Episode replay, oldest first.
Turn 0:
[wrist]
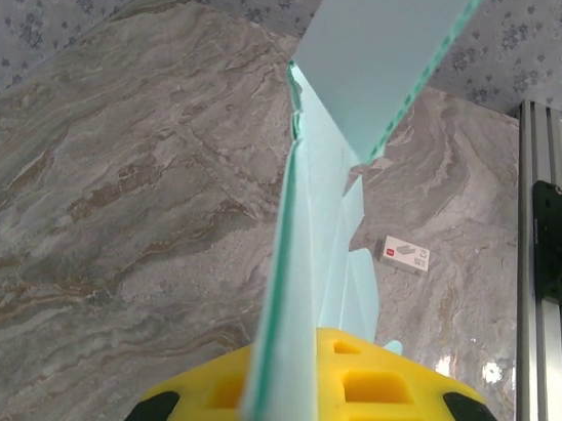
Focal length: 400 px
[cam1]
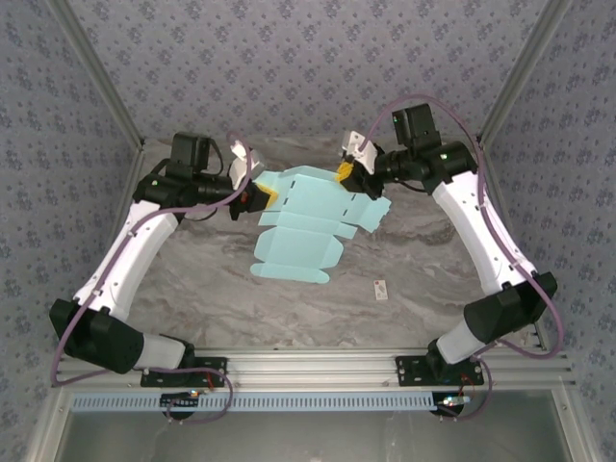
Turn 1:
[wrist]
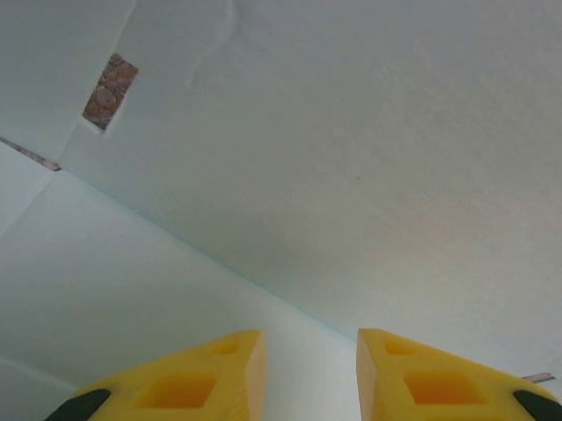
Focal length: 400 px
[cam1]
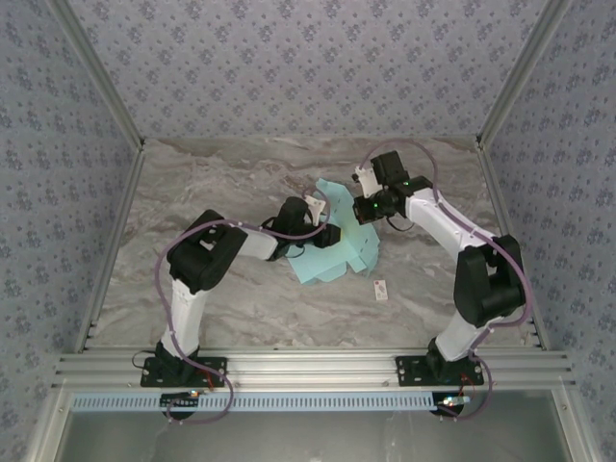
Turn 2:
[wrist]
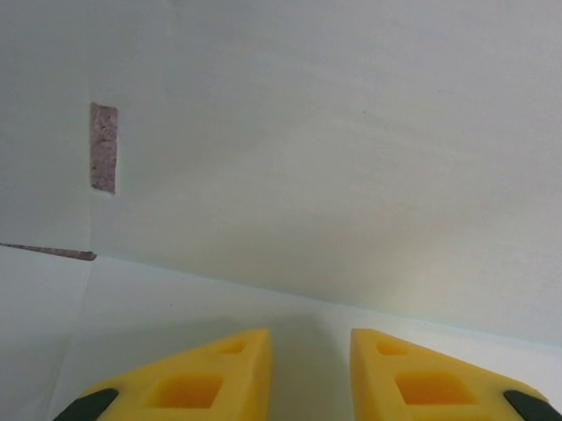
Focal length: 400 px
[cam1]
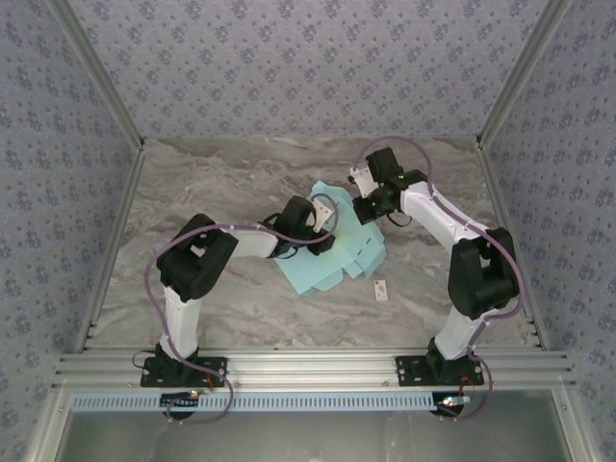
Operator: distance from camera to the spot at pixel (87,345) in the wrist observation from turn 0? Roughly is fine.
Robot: 38 cm.
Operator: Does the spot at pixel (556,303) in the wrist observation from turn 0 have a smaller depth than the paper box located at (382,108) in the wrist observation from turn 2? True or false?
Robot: False.
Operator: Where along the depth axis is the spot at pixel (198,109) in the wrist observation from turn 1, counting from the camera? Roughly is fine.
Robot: 8 cm.
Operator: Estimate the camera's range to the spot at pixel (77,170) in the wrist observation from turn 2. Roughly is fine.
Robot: 9 cm.
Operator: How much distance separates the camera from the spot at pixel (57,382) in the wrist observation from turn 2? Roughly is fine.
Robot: 9 cm.
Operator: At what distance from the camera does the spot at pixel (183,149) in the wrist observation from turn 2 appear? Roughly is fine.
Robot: 8 cm.
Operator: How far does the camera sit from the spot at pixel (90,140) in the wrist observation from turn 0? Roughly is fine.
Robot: 52 cm.
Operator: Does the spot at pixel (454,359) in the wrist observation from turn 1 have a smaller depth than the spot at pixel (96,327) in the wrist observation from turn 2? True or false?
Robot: True.
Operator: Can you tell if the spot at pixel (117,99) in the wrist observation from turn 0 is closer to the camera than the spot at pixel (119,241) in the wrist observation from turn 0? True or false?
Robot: False.
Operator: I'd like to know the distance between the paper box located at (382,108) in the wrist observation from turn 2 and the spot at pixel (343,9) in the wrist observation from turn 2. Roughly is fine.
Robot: 2 cm.
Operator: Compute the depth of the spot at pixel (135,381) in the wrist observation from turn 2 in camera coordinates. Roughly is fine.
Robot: 7 cm.
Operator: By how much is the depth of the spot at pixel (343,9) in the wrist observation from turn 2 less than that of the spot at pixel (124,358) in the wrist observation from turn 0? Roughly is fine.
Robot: 30 cm.
